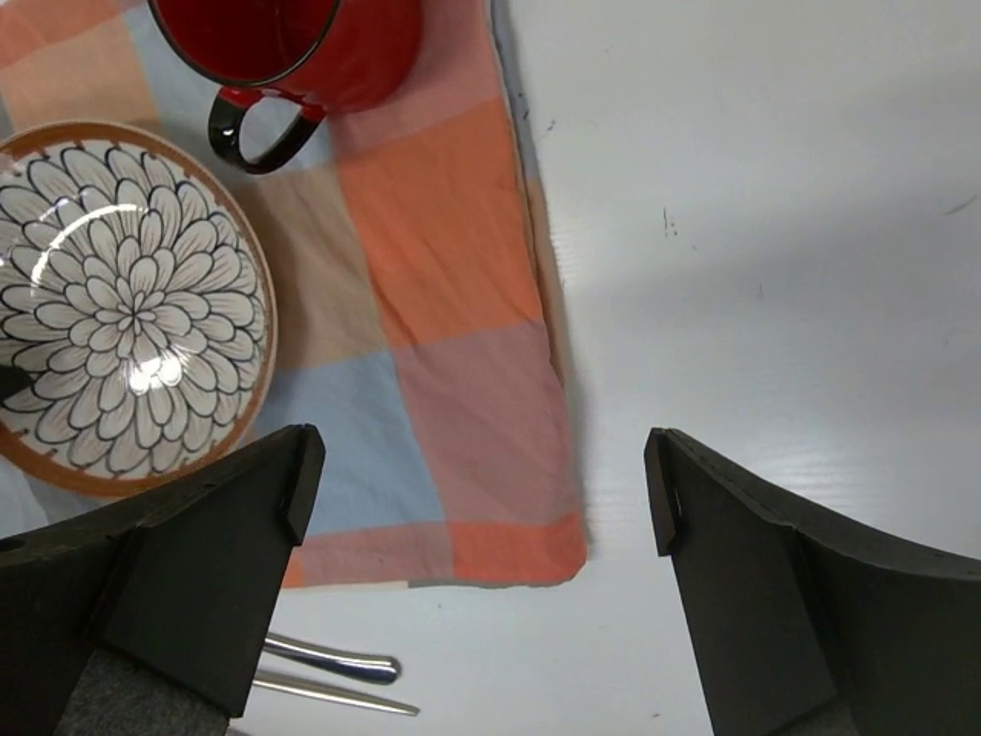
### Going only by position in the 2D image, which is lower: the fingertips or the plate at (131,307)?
The fingertips are lower in the 2D image.

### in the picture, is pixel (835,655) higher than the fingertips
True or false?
False.

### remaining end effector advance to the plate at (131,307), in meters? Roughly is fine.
0.18 meters ahead.

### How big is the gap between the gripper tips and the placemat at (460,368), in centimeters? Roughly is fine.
The gap is 17 centimeters.

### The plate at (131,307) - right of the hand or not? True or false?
False.

